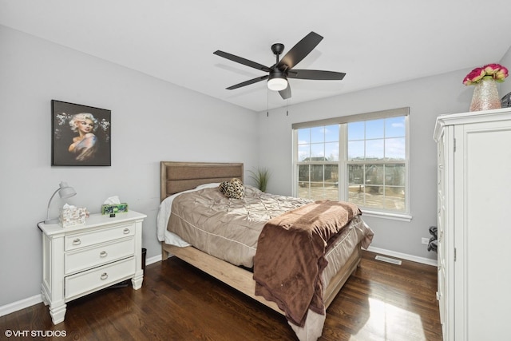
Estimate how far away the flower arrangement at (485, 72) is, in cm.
127.4
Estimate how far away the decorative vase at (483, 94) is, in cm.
126.7
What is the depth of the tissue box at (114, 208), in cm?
240.2
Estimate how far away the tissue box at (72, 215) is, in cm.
197.7
